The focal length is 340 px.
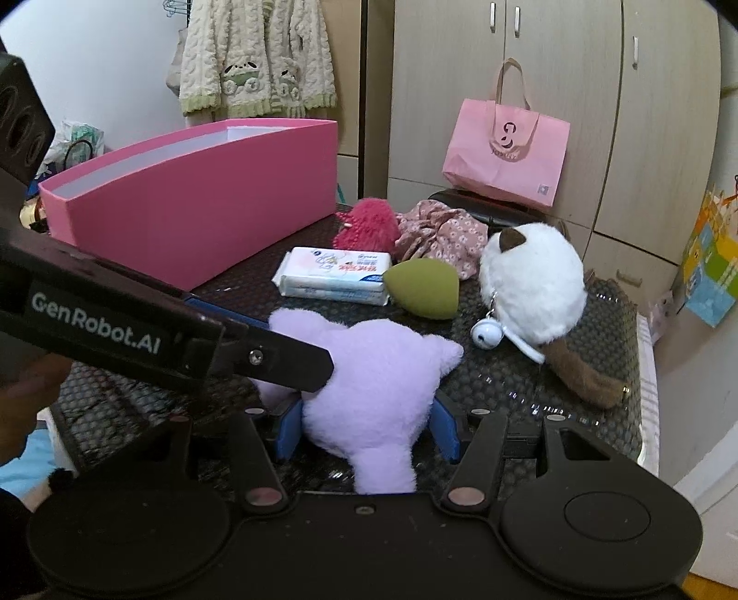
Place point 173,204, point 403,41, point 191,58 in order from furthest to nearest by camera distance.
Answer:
point 403,41 → point 191,58 → point 173,204

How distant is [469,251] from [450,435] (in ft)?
0.65

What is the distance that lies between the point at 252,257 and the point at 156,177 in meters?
0.13

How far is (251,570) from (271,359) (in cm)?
7.2

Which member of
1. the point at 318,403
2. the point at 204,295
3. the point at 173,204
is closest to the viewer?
the point at 318,403

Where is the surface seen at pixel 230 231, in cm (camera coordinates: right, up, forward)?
(-11.4, 7.7, 27.3)

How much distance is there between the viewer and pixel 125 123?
104.4cm

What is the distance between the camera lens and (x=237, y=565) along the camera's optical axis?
0.131 ft

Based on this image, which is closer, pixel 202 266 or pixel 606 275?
pixel 202 266

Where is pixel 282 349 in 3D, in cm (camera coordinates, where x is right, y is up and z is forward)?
(-2.6, -0.9, 10.8)

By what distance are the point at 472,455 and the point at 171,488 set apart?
67 millimetres

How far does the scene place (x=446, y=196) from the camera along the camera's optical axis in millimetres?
895

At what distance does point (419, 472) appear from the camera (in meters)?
0.14

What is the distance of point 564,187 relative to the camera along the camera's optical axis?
83.3 centimetres

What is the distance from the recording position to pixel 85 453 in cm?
13.1

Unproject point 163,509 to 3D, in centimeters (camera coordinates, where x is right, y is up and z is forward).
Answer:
(-3.6, -3.4, 4.8)

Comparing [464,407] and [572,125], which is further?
[572,125]

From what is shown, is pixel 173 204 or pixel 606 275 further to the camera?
pixel 606 275

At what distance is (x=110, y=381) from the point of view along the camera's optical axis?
17.7cm

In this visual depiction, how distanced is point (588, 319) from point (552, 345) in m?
0.08

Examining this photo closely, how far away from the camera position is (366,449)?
0.12 metres

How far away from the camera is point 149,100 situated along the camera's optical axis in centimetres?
107.8

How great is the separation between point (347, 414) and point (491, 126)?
932 millimetres
